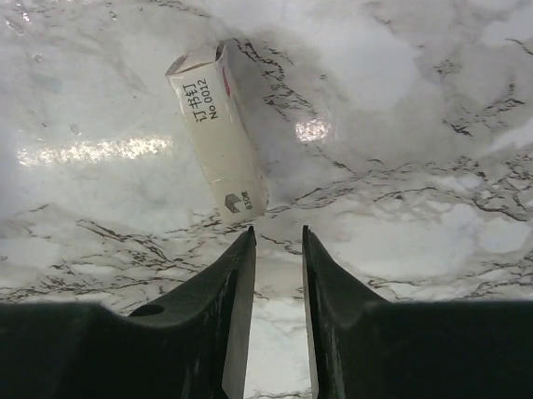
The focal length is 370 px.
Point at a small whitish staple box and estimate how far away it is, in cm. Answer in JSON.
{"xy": [198, 76], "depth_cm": 10.2}
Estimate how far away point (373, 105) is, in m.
0.15
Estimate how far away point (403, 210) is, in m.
0.18
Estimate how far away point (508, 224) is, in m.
0.19
